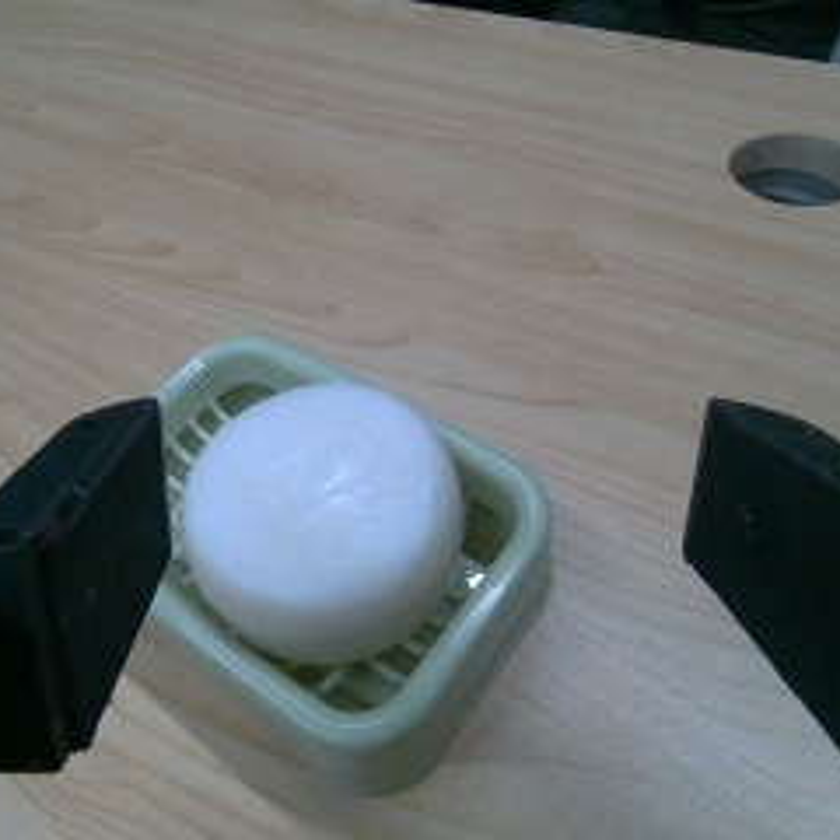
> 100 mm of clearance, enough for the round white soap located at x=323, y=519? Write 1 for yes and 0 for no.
1
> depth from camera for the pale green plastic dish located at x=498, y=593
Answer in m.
0.172 m
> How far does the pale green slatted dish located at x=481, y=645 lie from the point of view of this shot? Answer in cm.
17.0 cm
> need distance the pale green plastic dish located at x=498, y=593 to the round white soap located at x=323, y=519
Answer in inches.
1.7 in
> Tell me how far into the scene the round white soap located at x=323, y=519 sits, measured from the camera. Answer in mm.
167 mm
